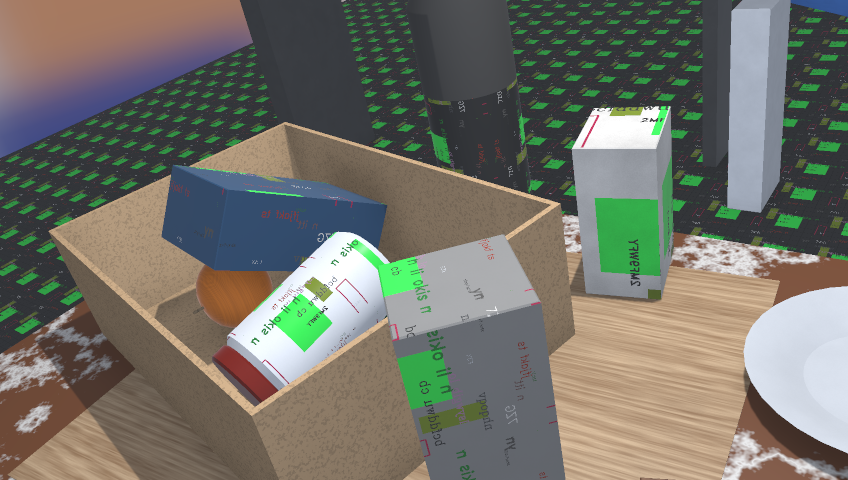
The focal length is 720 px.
[request] Straight-line distance, the box at pixel [625, 200] to the jar at pixel [306, 318]? (in inches)
[reply] 10.2 inches
[request] Kindly provide the distance between the spot at pixel [161, 295] and the spot at pixel [110, 319]. (in inches)
[reply] 4.6 inches
[request] What's the camera-distance offset of the spot at pixel [141, 140] beyond the box at pixel [625, 200]? (in inches)
[reply] 144.3 inches
[request] Say whether the jar at pixel [306, 318] sits closer to the lens than the spot at pixel [833, 37] does. (Y/N)
[reply] Y
